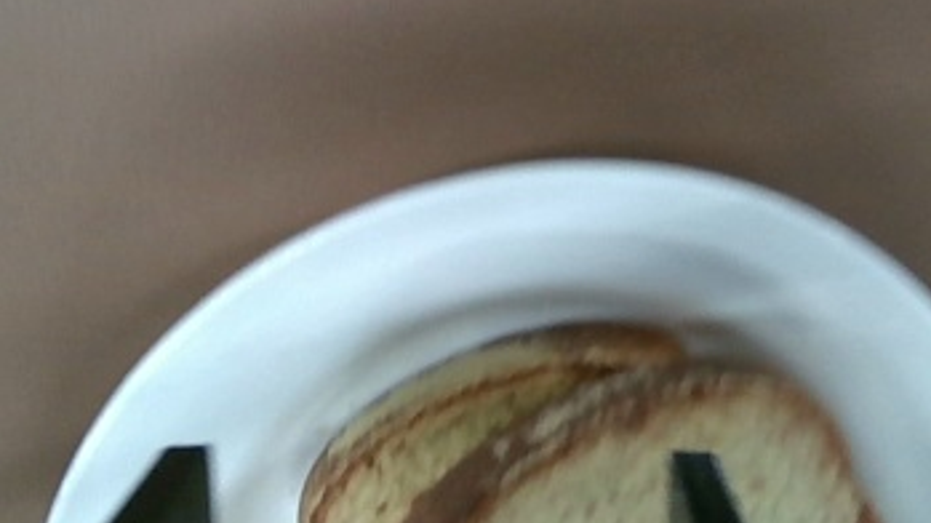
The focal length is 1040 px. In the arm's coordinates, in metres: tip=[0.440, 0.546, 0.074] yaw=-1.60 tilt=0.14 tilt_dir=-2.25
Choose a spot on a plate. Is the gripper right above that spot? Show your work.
Plate: pixel (833, 278)
Spot straight below the gripper: (431, 335)
Offset right in the image ≈ 0.085 m
Offset up in the image ≈ 0.014 m
Image right, in the arm's axes = (cos(yaw), sin(yaw)) = (cos(-1.60), sin(-1.60)) = (-0.029, -1.000)
Image up, in the arm's axes = (-sin(yaw), cos(yaw)) = (1.000, -0.029)
Move = offset right · image right + offset up · image up = 0.085 · (-0.029, -1.000) + 0.014 · (1.000, -0.029) = (0.012, -0.085) m
Goal = tip + move = (0.440, 0.546) + (0.012, -0.085) = (0.452, 0.461) m
Distance to move = √(0.012² + (-0.085)²) = 0.086 m
Lined up (within 0.02 m)? 0.086 ≥ 0.02, so no
